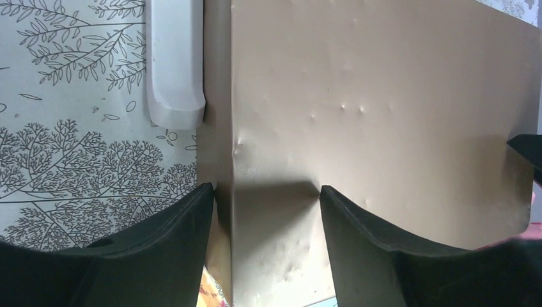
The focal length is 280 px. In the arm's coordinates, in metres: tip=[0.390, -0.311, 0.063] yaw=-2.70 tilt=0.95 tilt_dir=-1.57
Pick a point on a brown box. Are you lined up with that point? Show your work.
Brown box: at (373, 94)
Going straight down, the gripper lands at: (268, 191)
Error right in the picture ≈ 0.066 m
Error up in the picture ≈ 0.056 m
Picture right, in the arm's axes = (cos(yaw), sin(yaw)) = (cos(-2.70), sin(-2.70)) = (-0.904, -0.427)
Picture up, in the arm's axes = (-sin(yaw), cos(yaw)) = (0.427, -0.904)
Move = error right × picture right + error up × picture up = 0.066 × (-0.904, -0.427) + 0.056 × (0.427, -0.904) = (-0.036, -0.079) m
Goal = tip + move = (0.390, -0.311) + (-0.036, -0.079) = (0.354, -0.390) m
Distance to move = √((-0.036)² + (-0.079)²) = 0.087 m
Lined up (within 0.02 m)? 0.087 ≥ 0.02, so no
